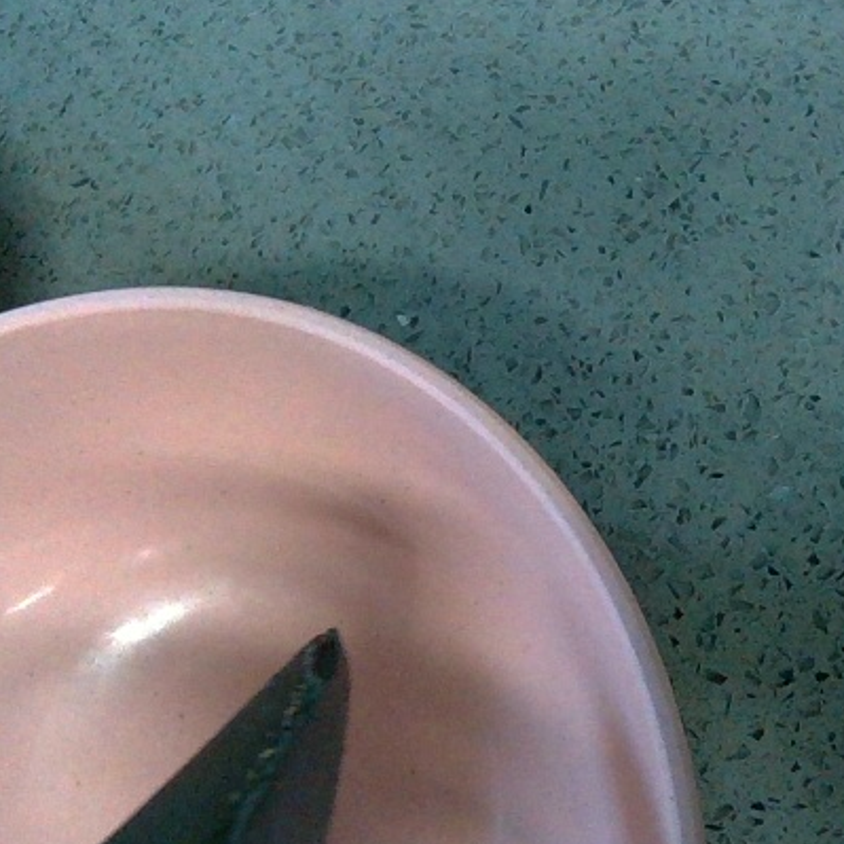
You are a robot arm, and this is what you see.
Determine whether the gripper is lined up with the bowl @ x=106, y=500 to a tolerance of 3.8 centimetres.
No.
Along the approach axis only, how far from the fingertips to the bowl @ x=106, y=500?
3.6 centimetres.
